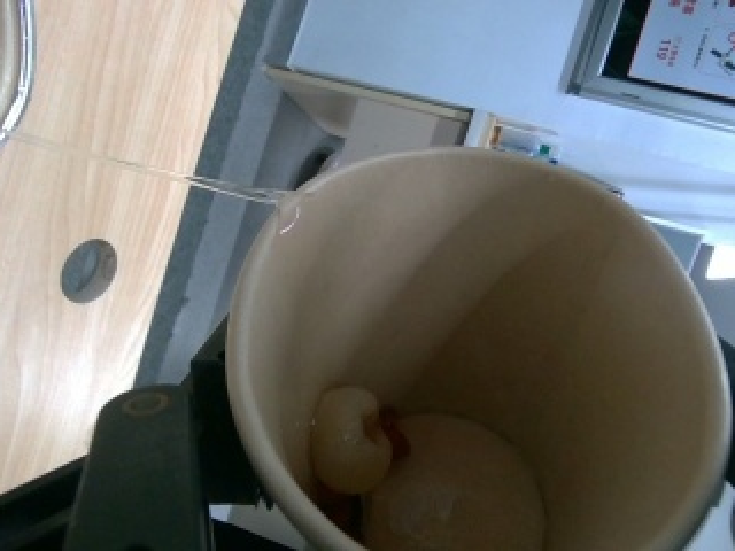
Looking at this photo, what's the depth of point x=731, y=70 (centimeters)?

roughly 125.5cm

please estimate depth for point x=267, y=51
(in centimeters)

roughly 155.8cm

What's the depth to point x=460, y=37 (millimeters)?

roughly 1412mm

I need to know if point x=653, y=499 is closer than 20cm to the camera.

yes

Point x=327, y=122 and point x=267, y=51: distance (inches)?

roughly 16.9in

